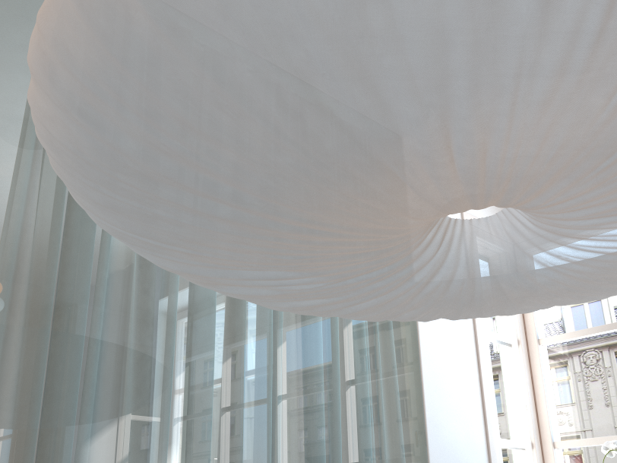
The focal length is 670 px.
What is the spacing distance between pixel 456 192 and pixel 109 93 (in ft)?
1.57

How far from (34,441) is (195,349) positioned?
567mm

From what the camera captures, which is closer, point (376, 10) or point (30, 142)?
point (376, 10)

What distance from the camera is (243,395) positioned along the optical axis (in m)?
2.15

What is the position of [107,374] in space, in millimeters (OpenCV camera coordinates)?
(-560, 398, 1846)

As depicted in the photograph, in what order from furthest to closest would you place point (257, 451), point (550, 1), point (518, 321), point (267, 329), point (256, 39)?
point (518, 321) > point (267, 329) > point (257, 451) > point (256, 39) > point (550, 1)

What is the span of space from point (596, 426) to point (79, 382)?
64.0 meters

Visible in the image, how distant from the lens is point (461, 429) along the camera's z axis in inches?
115

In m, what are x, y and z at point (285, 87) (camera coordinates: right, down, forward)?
(-0.03, -0.16, 0.77)

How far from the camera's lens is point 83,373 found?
180 cm

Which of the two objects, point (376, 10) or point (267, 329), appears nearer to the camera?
point (376, 10)

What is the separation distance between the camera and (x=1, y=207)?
5.87 feet

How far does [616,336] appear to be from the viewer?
5864 centimetres

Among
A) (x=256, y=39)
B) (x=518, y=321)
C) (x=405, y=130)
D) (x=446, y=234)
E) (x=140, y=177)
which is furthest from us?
(x=518, y=321)

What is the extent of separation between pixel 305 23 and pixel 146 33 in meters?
0.19

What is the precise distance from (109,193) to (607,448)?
272 cm

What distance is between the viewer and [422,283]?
1295 mm

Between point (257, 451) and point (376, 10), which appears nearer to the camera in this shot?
point (376, 10)

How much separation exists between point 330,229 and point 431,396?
6.60 feet

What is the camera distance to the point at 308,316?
248cm

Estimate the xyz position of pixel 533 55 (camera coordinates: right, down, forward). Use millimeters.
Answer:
(232, -181, 709)

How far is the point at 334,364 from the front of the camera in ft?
8.18

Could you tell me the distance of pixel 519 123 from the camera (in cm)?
79
